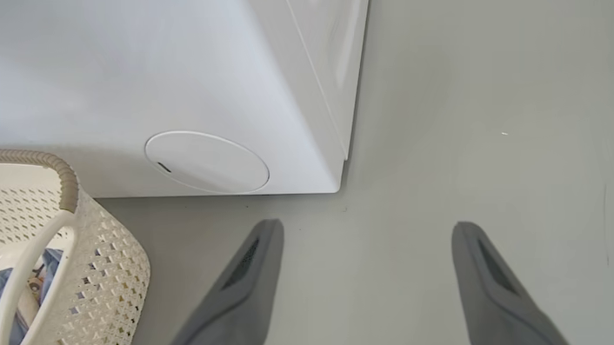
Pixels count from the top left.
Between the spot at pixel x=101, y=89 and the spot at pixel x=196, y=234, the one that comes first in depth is the spot at pixel x=101, y=89.
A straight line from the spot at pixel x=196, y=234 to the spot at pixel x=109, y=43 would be 23.2 centimeters long.
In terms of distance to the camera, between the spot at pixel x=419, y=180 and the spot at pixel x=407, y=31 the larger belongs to the spot at pixel x=407, y=31.
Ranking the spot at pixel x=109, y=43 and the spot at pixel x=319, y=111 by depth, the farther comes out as the spot at pixel x=319, y=111.
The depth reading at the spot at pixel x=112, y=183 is 44.4 centimeters.
